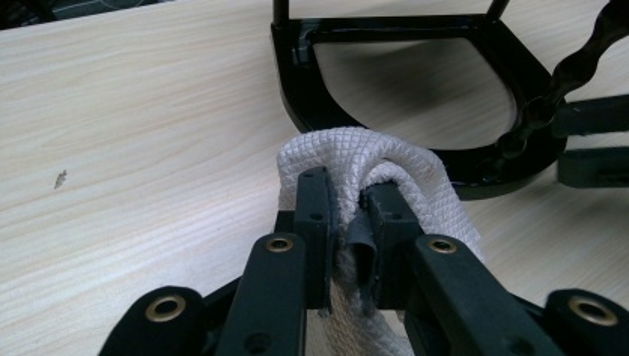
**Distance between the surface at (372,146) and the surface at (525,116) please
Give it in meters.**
Roughly 0.14 m.

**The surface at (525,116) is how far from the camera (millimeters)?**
Roughly 196 mm.

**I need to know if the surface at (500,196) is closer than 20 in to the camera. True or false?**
True.

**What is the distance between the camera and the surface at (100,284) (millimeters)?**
Roughly 188 mm.

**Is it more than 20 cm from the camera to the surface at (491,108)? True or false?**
True.

